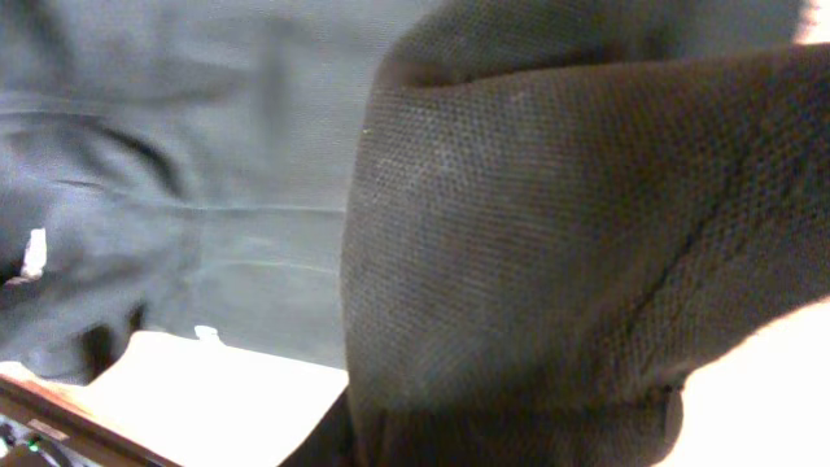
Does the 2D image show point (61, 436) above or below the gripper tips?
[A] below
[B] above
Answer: A
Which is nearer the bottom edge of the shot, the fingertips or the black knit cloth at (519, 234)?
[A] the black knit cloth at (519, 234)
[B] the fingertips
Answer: B
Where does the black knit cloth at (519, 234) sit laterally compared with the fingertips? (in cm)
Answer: 1.7 centimetres to the right
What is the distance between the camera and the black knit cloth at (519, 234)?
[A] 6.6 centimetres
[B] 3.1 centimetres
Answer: A
